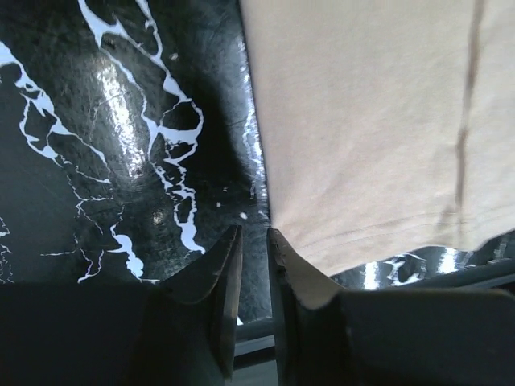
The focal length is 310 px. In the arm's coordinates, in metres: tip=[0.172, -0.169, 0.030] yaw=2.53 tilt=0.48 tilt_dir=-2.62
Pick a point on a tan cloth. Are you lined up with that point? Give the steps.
Tan cloth: at (362, 82)
Where the gripper would land: (246, 215)
Gap right in the image: about 0.055 m
Gap up in the image: about 0.068 m
Image right, in the arm's axes = (cos(yaw), sin(yaw)) = (cos(2.53), sin(2.53)) = (-0.819, 0.574)
Image up, in the arm's axes = (-sin(yaw), cos(yaw)) = (-0.574, -0.819)
Move = gap right * image right + gap up * image up = 0.055 * (-0.819, 0.574) + 0.068 * (-0.574, -0.819) = (-0.084, -0.024) m
Goal = tip + move = (0.172, -0.169) + (-0.084, -0.024) = (0.088, -0.193) m
Distance to move = sqrt((-0.084)^2 + (-0.024)^2) = 0.087 m
Lined up (within 0.02 m)? 0.087 >= 0.02, so no
